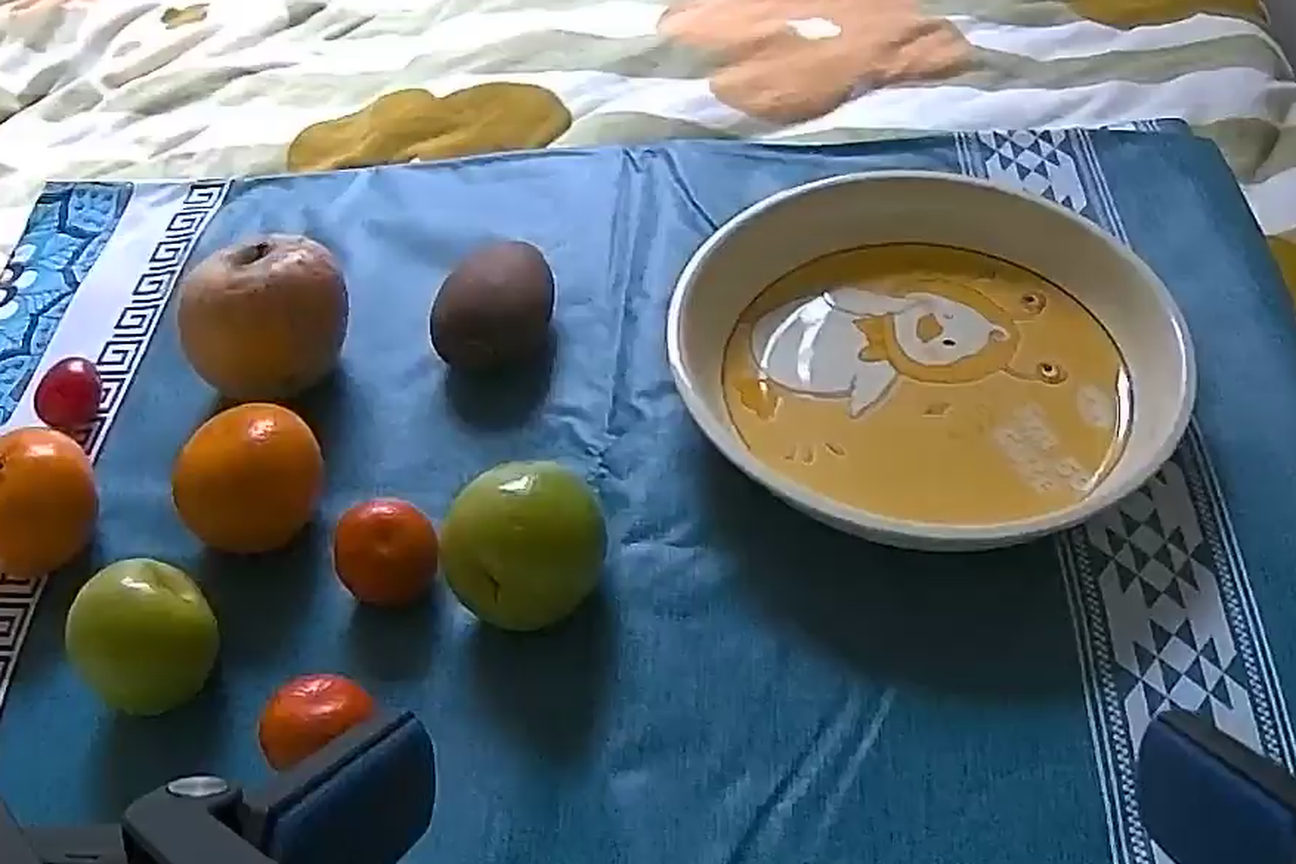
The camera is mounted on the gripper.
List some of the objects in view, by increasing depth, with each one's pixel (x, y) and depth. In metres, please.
1. orange fruit: [309, 712], 0.300 m
2. green apple: [141, 634], 0.304 m
3. green apple: [523, 544], 0.329 m
4. orange fruit: [386, 551], 0.344 m
5. orange fruit: [250, 477], 0.350 m
6. red apple: [265, 318], 0.385 m
7. red cherry tomato: [68, 398], 0.404 m
8. yellow bowl: [776, 235], 0.452 m

